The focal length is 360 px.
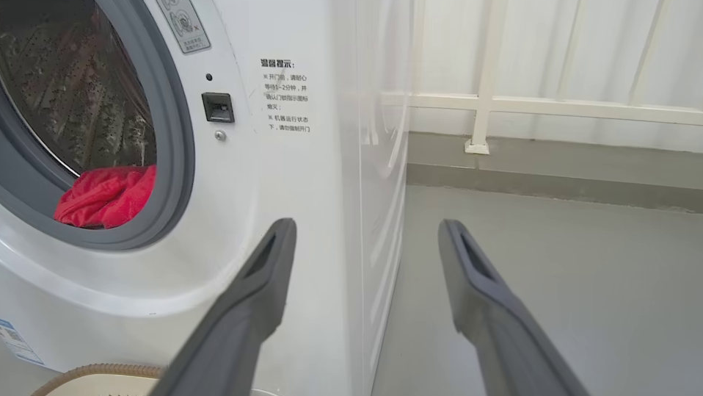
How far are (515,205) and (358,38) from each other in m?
0.918

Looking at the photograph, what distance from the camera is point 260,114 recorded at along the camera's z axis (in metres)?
0.245

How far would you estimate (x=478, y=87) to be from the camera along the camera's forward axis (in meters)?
1.101

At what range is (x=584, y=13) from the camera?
0.996 m

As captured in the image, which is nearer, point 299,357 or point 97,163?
point 299,357

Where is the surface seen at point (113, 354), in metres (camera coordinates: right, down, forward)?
(-0.322, 0.212, 0.480)

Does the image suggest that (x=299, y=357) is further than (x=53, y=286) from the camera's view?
No

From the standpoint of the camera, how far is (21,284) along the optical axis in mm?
452

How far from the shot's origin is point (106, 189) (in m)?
0.423

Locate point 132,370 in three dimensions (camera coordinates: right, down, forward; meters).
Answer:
(-0.277, 0.218, 0.449)

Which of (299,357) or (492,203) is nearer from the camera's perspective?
(299,357)

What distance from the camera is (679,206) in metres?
0.968

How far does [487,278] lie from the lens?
85 millimetres

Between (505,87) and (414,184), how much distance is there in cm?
43.0

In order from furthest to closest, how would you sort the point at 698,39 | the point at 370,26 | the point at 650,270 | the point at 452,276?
1. the point at 698,39
2. the point at 650,270
3. the point at 370,26
4. the point at 452,276

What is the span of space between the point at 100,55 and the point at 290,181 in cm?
63.4

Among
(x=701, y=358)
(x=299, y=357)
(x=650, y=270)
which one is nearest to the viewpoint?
(x=299, y=357)

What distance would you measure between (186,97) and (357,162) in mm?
144

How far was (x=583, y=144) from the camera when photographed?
3.972 ft

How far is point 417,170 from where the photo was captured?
1131mm

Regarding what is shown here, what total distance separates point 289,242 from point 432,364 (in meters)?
0.598

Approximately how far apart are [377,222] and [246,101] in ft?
0.762

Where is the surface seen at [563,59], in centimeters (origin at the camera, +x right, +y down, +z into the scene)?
(64.5, -42.1, 107.4)
